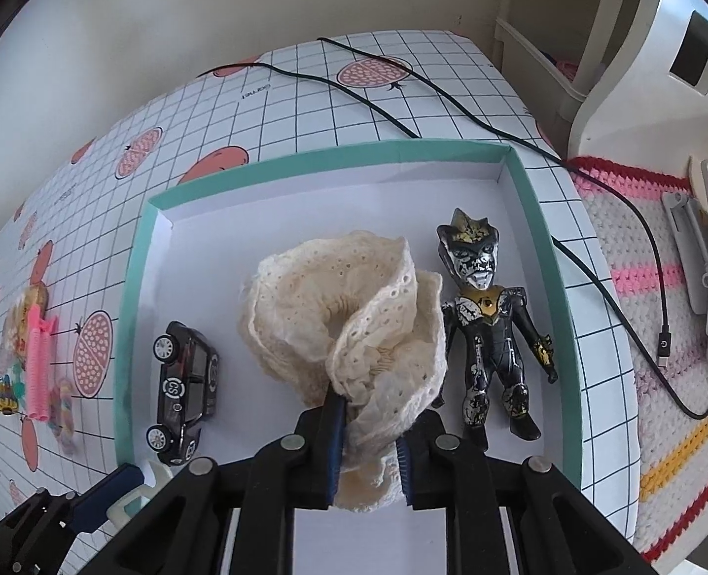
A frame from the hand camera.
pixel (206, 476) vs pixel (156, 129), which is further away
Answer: pixel (156, 129)
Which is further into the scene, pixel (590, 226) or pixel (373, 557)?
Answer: pixel (590, 226)
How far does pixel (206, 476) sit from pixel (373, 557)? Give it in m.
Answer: about 0.106 metres
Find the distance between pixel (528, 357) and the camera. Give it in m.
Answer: about 0.125 metres
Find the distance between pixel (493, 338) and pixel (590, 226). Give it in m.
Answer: about 0.125 metres
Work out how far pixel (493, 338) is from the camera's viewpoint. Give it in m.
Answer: about 0.109 metres
